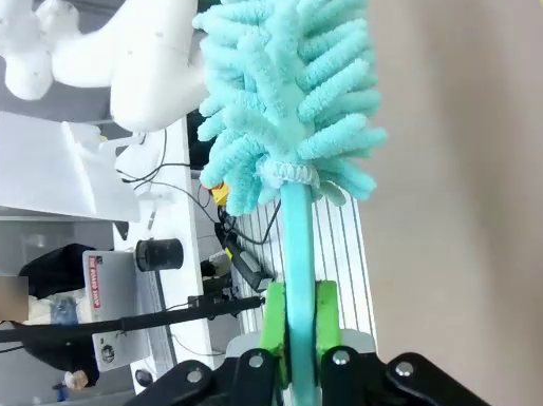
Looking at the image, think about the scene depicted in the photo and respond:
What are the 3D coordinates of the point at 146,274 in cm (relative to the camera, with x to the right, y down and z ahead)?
(-37.2, 21.2, 107.9)

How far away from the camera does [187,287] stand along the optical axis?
0.92 metres

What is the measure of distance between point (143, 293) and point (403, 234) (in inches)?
34.47

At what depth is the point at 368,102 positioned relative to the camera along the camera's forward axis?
12.0 cm

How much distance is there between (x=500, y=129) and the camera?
36.7 centimetres

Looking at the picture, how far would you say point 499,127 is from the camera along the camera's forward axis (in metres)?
0.37

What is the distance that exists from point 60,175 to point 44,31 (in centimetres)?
38.5

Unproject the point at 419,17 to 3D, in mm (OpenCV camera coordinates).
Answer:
(195, -249, 440)

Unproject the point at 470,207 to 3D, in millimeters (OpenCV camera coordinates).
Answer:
(226, 5, 394)

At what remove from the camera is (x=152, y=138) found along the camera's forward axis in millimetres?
1074

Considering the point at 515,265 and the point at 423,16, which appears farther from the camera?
the point at 423,16

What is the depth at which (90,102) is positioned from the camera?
9.929ft

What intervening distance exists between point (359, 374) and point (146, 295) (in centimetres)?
109.0

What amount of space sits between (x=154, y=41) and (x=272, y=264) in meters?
0.54

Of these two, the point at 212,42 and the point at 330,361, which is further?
the point at 212,42

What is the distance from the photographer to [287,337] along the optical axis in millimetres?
121

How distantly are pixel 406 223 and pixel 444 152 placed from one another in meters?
0.10

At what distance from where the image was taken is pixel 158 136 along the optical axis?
1048 millimetres

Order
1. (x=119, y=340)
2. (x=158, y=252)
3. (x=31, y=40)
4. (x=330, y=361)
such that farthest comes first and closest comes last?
(x=119, y=340) > (x=158, y=252) > (x=31, y=40) > (x=330, y=361)

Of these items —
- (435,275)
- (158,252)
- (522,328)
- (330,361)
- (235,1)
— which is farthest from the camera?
(158,252)

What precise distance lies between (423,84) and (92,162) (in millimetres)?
844

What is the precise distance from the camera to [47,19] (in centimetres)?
59.9
